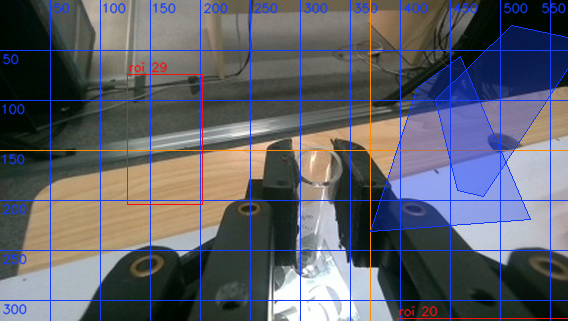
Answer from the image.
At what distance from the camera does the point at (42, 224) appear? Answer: approximately 26.0 centimeters
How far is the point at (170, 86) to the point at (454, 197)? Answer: approximately 141.5 centimeters
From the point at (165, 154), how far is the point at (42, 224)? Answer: approximately 92.7 centimeters
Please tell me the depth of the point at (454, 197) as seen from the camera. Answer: approximately 29.9 centimeters
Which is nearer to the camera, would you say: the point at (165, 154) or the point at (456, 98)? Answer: the point at (165, 154)
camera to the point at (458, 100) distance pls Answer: approximately 147.5 centimeters
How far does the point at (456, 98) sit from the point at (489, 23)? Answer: approximately 40.1 centimeters
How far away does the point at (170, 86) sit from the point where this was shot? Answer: approximately 143.7 centimeters
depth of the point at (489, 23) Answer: approximately 116.6 centimeters
